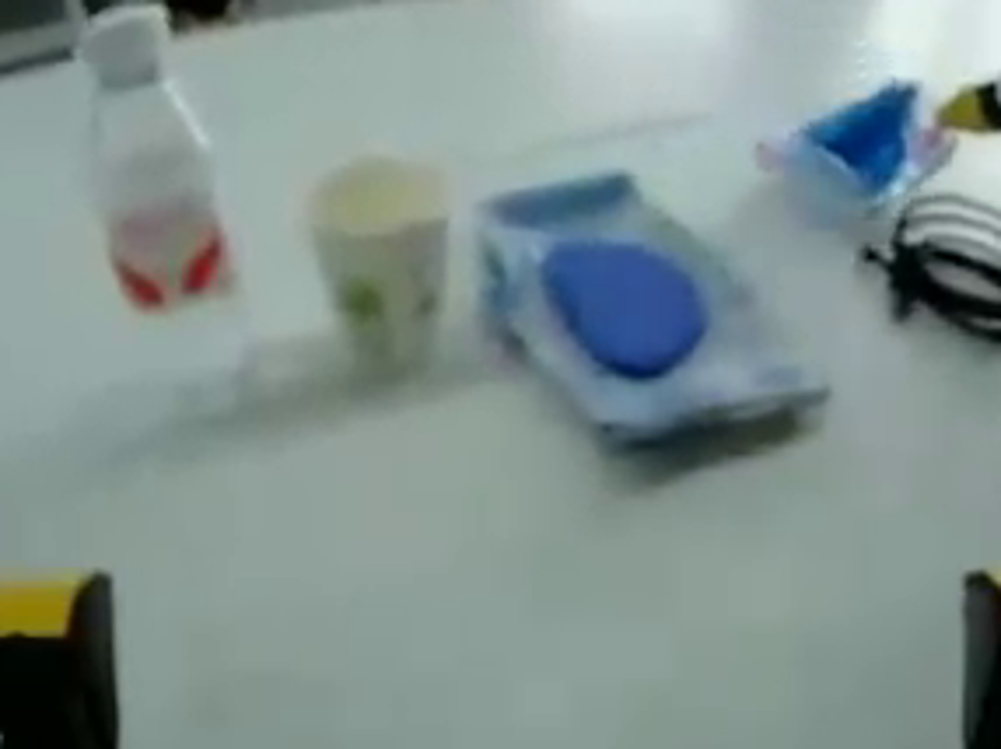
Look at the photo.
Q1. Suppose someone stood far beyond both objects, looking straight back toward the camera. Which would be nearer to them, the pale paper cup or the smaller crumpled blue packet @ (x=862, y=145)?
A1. the smaller crumpled blue packet

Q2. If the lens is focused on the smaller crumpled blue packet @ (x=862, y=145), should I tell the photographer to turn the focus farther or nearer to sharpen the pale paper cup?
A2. nearer

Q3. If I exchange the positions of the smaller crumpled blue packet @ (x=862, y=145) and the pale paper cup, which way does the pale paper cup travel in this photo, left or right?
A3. right

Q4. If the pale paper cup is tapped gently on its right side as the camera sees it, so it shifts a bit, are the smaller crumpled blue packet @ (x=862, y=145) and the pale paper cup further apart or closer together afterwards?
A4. further apart

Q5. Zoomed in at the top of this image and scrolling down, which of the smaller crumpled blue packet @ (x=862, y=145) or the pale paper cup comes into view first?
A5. the smaller crumpled blue packet

